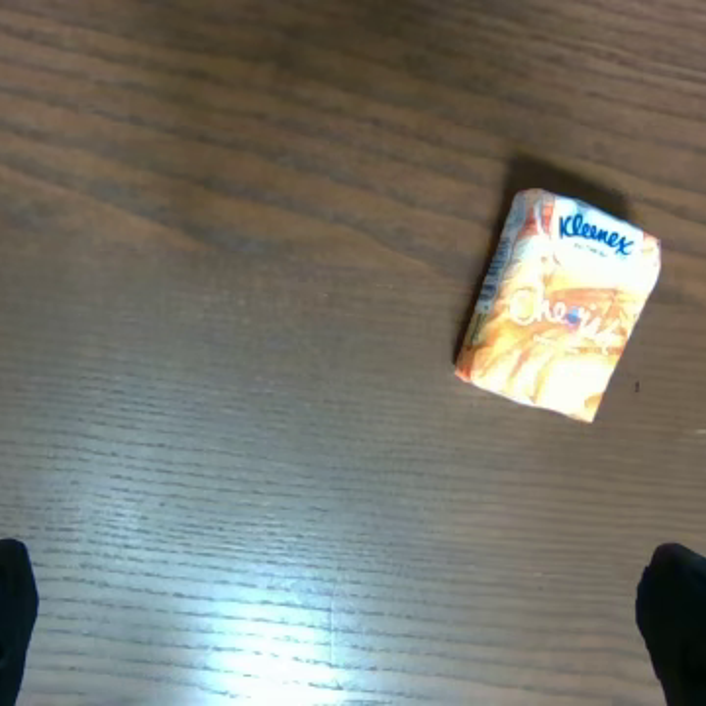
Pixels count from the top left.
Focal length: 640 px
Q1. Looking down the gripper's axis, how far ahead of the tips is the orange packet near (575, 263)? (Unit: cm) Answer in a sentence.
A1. For the fingertips to be even with the orange packet near (575, 263), the arm must advance 14.7 cm.

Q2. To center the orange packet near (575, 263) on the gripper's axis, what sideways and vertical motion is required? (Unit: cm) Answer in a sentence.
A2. The in-plane displacement between the gripper axis and the orange packet near (575, 263) amounts to 8.6 cm right and 0.2 cm up.

